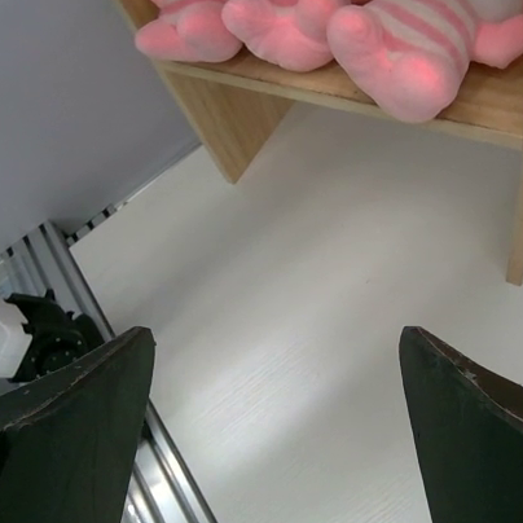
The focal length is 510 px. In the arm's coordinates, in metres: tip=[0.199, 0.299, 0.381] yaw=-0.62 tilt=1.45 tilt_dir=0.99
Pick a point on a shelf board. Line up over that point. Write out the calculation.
Shelf board: pixel (488, 110)
Spot straight below the gripper: (397, 506)
Gap right in the picture ≈ 0.112 m
Gap up in the picture ≈ 0.225 m
Picture right, in the arm's axes = (cos(yaw), sin(yaw)) = (cos(-0.62), sin(-0.62)) = (0.814, -0.581)
Picture up, in the arm's axes = (-sin(yaw), cos(yaw)) = (0.581, 0.814)
Move = gap right * picture right + gap up * picture up = 0.112 * (0.814, -0.581) + 0.225 * (0.581, 0.814) = (0.222, 0.118) m
New position = tip + move = (0.199, 0.299) + (0.222, 0.118) = (0.421, 0.417) m
Distance to move = sqrt(0.222^2 + 0.118^2) = 0.251 m
Already lined up (within 0.02 m)? 0.251 >= 0.02, so no
